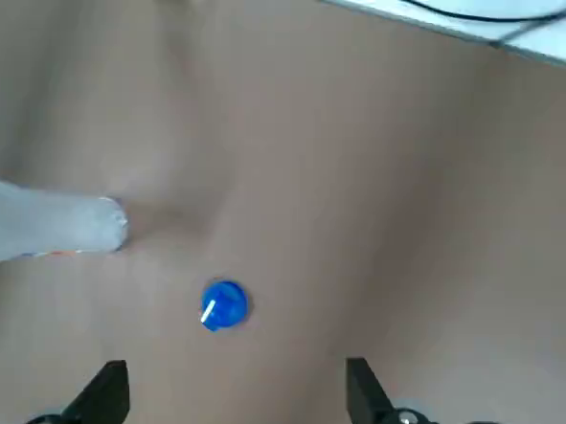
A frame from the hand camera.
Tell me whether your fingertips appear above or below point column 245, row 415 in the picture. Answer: above
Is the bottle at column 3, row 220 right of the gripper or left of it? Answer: left
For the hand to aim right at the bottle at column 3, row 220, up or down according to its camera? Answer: up
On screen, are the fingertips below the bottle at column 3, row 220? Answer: yes
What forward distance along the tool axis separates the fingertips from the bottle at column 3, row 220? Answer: 21.7 centimetres
